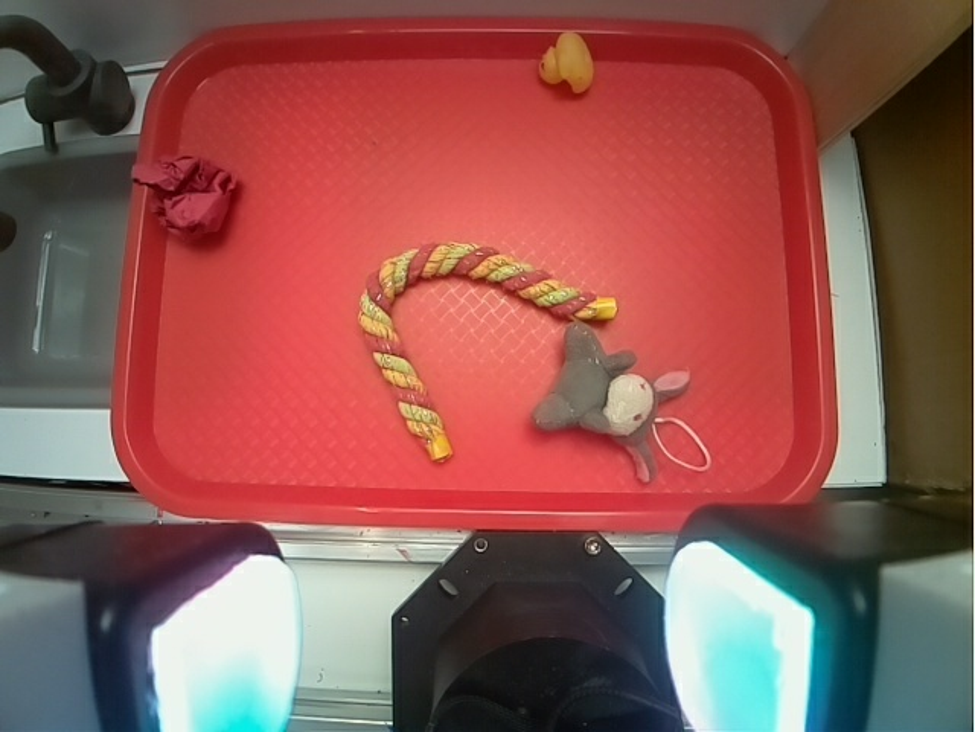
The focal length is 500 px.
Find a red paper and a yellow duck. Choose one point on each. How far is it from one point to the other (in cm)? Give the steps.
Red paper: at (191, 189), depth ≈ 28.1 cm
Yellow duck: at (567, 61), depth ≈ 29.1 cm
Difference across the image ≈ 23.3 cm
Depth difference = 29.1 - 28.1 = 1.0 cm
Distance = √(difference across the image² + depth difference²) = √(23.3² + 1.0²) = 23.3 cm
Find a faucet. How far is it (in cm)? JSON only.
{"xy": [83, 87], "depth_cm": 29.3}
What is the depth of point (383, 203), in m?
0.304
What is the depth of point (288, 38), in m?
0.304
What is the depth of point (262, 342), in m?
0.300
